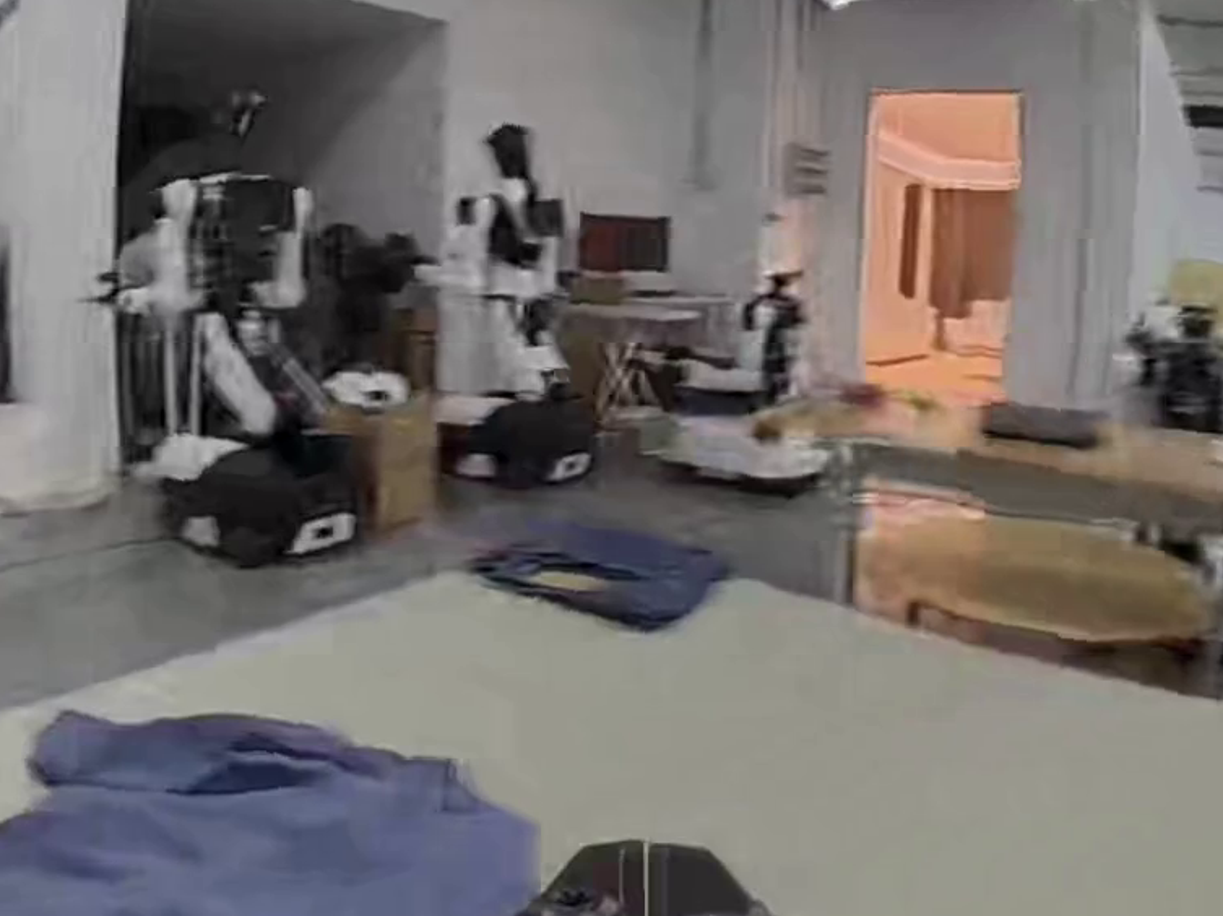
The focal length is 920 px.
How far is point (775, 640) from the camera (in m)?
1.013
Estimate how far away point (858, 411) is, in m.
1.740
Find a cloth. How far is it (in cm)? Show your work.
Location: (639, 580)
Opposite edges: (505, 545), (706, 597)
Apparent span = √((706 - 505)² + (597 - 545)²) = 208 px
Actual span ≈ 26.4 cm
Distance = focal length × actual span / apparent span = 920 × 26.4 / 208 = 116.8 cm
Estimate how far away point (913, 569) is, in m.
1.749
